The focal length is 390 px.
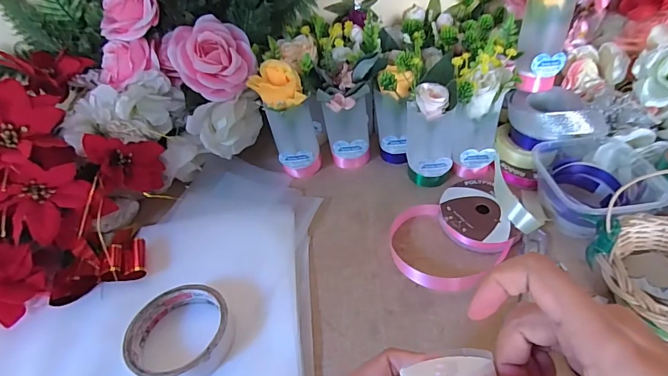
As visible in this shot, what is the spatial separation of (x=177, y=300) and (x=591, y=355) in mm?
358

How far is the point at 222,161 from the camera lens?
1.772 ft

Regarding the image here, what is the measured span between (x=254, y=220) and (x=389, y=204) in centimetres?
16.3

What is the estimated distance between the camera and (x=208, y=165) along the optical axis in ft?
1.750

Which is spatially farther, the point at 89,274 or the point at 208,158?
the point at 208,158

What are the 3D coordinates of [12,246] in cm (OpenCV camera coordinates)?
(-31.9, 5.7, 42.3)

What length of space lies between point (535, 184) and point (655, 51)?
20.1cm

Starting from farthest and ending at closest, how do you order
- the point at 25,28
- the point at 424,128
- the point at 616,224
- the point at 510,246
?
1. the point at 25,28
2. the point at 424,128
3. the point at 510,246
4. the point at 616,224

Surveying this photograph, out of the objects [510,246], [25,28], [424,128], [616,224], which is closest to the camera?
[616,224]

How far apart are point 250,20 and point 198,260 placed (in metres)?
0.283

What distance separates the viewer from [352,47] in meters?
0.505

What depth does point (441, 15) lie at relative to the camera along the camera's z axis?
0.539 meters

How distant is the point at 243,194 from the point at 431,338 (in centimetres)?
28.4

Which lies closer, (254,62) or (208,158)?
(254,62)

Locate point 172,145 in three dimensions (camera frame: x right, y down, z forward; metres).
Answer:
(-0.203, -0.055, 0.514)

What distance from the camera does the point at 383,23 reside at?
562mm

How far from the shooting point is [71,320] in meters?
0.413

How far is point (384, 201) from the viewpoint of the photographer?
480 mm

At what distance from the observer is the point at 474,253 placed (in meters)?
0.421

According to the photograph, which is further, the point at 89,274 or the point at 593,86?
the point at 593,86

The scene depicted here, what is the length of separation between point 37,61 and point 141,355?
402 millimetres

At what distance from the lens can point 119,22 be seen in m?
0.482

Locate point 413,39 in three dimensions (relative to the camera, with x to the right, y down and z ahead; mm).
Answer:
(107, -199, 503)
